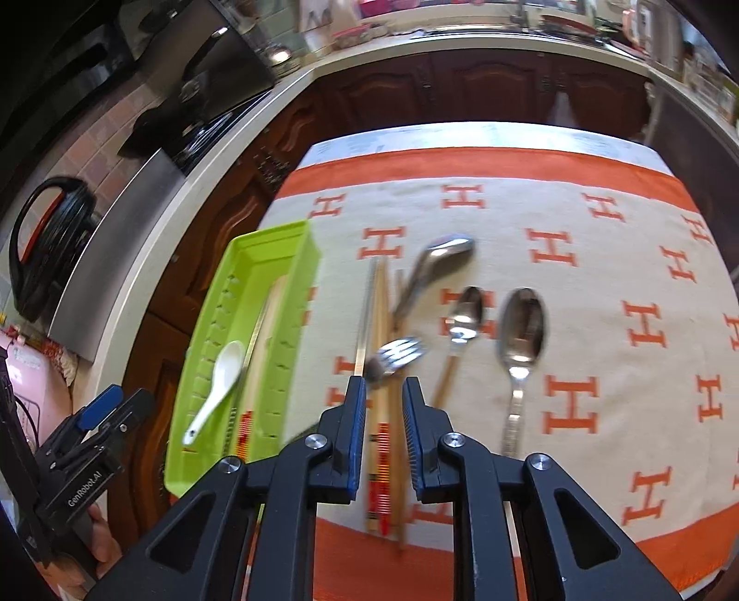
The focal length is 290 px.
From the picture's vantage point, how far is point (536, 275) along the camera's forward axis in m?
0.229

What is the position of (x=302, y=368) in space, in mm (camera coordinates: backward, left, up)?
(-254, 75, -47)

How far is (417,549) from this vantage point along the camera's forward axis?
158 millimetres

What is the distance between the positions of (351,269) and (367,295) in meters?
0.040

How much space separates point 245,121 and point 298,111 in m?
0.228

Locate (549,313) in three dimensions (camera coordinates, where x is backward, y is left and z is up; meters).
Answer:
(-0.211, -0.142, 0.004)

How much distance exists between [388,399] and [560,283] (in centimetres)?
18.3

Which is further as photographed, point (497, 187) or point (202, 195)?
point (202, 195)

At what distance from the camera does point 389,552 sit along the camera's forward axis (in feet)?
0.528

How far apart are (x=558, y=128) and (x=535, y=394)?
1.448 ft

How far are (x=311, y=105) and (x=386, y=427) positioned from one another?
2.893 feet

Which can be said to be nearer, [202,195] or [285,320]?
[285,320]

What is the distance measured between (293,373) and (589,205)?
36.9 centimetres

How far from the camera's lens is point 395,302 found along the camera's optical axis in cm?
25.7

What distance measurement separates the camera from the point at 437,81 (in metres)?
0.613

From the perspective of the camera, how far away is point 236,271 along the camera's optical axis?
0.314 meters

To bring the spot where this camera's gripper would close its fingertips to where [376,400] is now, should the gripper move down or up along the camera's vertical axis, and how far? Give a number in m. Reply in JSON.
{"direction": "down", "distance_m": 0.028}

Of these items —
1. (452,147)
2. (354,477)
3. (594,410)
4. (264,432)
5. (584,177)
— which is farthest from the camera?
(452,147)

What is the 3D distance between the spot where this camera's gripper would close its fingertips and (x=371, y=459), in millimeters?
99

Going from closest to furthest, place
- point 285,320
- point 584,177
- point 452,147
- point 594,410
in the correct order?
point 594,410 < point 285,320 < point 584,177 < point 452,147

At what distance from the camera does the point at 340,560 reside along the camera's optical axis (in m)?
0.164

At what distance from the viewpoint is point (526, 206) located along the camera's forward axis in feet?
0.871

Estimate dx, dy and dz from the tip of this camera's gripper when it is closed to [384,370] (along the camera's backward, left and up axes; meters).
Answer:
(-0.084, 0.000, -0.003)

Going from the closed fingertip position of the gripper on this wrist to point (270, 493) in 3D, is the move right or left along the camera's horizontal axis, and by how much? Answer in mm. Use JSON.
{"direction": "left", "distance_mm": 29}

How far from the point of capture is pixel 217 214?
0.434 meters

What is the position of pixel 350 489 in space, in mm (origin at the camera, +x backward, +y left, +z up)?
(-65, 9, -45)
